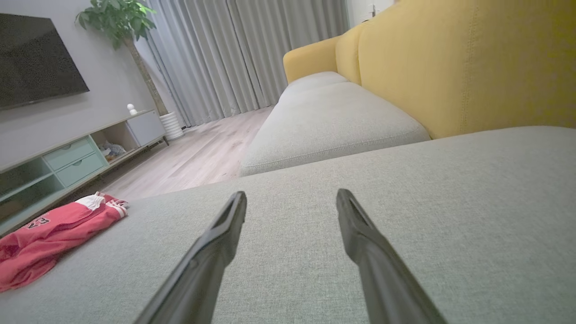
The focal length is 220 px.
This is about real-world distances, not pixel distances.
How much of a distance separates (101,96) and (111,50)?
0.694 m

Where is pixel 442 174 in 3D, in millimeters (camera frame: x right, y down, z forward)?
(213, -8, 304)

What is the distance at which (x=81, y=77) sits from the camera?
220.5cm

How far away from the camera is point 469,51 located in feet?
1.455

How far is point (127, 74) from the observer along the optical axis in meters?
2.881

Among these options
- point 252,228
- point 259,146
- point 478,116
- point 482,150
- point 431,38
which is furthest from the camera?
point 259,146

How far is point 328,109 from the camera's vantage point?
0.853 meters

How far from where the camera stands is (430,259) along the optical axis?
0.658ft

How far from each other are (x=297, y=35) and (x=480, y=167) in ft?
11.628

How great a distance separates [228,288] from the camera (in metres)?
0.230

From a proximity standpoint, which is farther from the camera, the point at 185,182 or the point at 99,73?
the point at 99,73

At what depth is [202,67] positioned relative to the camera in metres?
3.450

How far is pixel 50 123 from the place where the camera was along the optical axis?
1953 millimetres

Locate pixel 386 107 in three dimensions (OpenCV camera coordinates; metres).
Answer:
(0.331, -0.246, 0.747)

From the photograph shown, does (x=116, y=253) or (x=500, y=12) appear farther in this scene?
(x=500, y=12)

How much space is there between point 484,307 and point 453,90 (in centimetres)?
51.6

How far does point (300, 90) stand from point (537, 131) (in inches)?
52.33

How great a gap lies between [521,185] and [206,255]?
349 mm

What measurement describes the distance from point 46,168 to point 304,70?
2574mm

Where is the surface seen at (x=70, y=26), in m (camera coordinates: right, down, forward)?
(-2.326, -1.645, 2.218)

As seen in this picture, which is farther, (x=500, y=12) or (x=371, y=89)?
(x=371, y=89)

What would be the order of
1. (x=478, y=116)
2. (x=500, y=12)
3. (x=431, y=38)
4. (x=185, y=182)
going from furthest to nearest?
(x=185, y=182), (x=431, y=38), (x=478, y=116), (x=500, y=12)

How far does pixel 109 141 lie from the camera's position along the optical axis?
2.478m
